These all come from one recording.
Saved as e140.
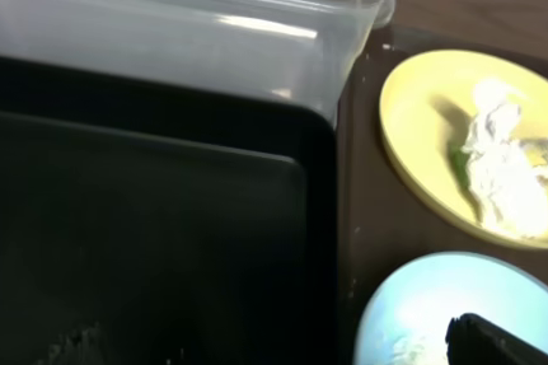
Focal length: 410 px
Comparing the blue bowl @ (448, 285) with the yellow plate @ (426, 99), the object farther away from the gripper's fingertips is the yellow plate.
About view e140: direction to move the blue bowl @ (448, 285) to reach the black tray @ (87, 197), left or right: left
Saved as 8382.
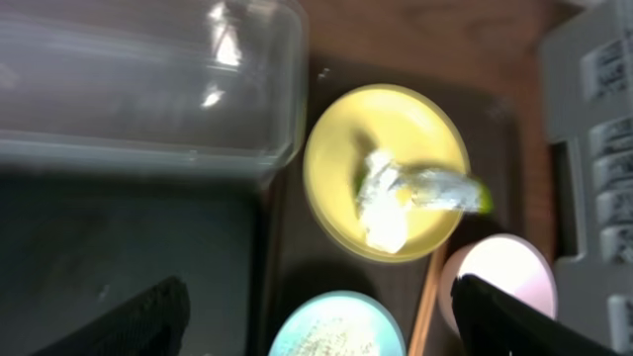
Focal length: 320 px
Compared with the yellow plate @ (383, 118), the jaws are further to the left in the image.
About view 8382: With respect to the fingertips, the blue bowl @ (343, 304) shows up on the right side of the frame.
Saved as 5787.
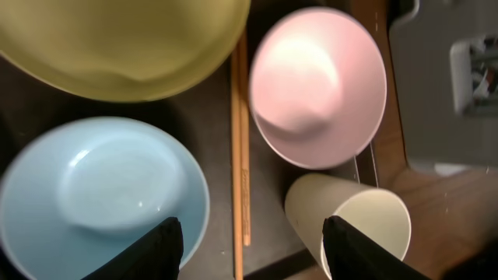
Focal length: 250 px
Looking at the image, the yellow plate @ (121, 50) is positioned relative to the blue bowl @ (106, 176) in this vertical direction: up.
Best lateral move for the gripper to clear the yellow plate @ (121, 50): right.
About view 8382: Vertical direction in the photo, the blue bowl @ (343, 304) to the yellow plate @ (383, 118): up.
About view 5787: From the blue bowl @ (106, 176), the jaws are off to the right as seen in the photo.
